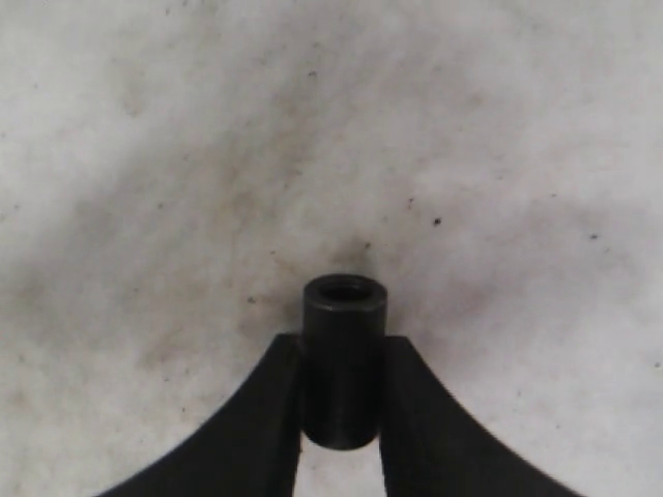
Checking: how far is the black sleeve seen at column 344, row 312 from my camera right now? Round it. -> It's about 10 cm away.
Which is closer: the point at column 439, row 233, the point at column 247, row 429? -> The point at column 247, row 429 is the nearer one.
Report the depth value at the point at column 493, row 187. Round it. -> The point at column 493, row 187 sits about 12 cm away.
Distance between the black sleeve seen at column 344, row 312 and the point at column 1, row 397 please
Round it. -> It's about 8 cm.
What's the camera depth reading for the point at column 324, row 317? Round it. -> 10 cm.
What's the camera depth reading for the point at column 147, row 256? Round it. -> Maybe 11 cm.
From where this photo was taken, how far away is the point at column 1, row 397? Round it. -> Roughly 11 cm.
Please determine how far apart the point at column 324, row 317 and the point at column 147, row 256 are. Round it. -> Roughly 4 cm.
